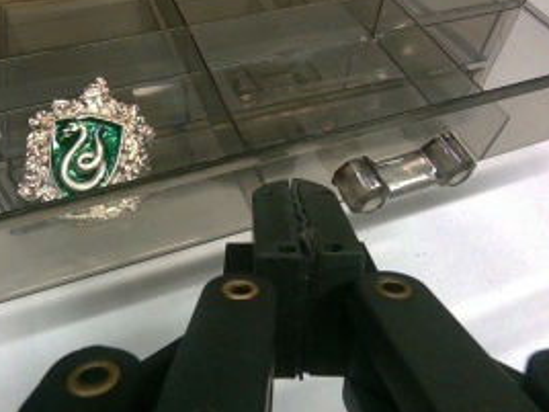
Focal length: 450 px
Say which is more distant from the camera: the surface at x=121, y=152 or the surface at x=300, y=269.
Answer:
The surface at x=121, y=152
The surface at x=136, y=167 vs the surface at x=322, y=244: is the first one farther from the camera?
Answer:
Yes
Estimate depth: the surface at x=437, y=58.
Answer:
20.6 cm
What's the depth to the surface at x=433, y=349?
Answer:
6.1 cm
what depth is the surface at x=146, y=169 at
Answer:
11.7 cm
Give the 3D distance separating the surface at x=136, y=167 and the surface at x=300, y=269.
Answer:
5.9 cm
